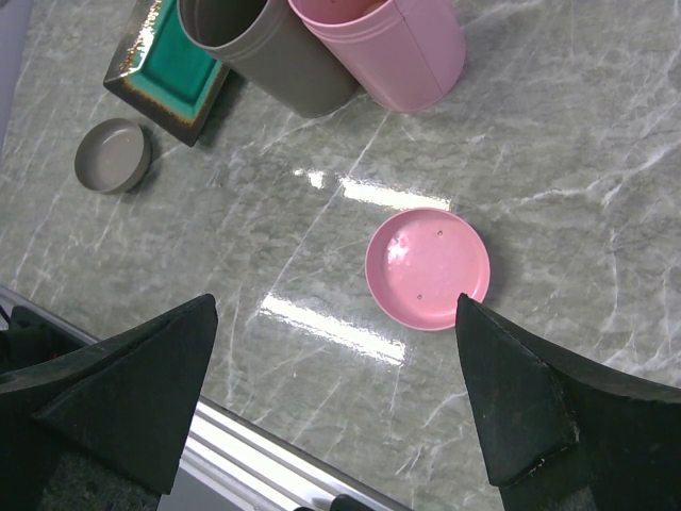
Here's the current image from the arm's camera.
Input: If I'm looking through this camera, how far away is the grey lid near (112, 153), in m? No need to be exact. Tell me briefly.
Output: The grey lid near (112, 153) sits about 0.59 metres away.
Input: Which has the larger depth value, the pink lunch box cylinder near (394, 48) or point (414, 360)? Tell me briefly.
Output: Point (414, 360), I'd say.
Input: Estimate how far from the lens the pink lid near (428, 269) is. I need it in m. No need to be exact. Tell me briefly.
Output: It's about 0.39 metres away.
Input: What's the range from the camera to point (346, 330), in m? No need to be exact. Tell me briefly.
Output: It's 0.43 metres away.
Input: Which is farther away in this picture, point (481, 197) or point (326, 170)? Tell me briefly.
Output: That would be point (326, 170).
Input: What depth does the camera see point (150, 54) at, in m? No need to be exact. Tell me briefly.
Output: Roughly 0.57 metres from the viewpoint.
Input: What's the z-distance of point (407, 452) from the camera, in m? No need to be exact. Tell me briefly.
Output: 0.40 metres, roughly.
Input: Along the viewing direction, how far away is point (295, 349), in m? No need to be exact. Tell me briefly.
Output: Close to 0.46 metres.
